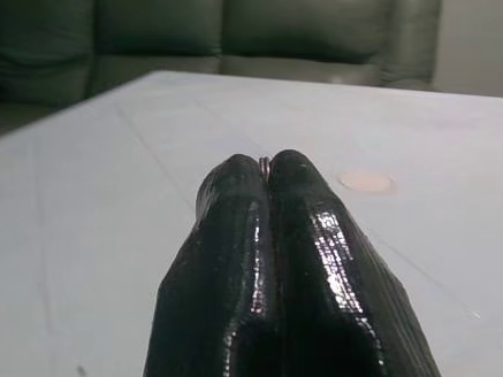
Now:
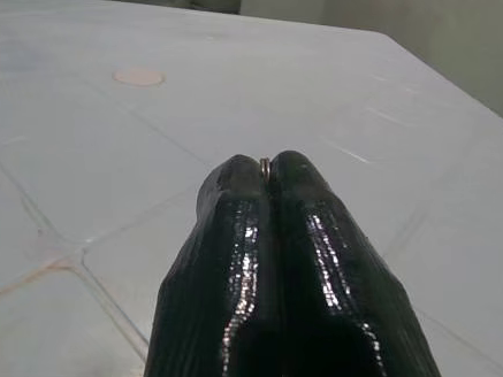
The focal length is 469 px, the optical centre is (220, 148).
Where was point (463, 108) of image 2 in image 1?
out of view
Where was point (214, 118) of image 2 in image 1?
[466, 242]
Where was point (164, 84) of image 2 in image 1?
[394, 191]
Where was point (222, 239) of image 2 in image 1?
on the gripper
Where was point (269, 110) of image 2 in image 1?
out of view
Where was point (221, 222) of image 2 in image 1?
on the gripper
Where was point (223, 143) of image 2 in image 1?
[488, 281]
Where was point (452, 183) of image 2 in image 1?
out of view
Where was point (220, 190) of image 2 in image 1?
on the gripper
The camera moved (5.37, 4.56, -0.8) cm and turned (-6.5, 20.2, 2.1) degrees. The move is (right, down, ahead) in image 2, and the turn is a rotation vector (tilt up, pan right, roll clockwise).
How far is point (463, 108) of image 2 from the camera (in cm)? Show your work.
In image 1: out of view, so can't triangulate
Depth by eye ≈ 49.4 cm
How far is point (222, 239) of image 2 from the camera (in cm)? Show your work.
In image 1: it moves with the camera, so can't triangulate
Depth by eye ≈ 6.6 cm
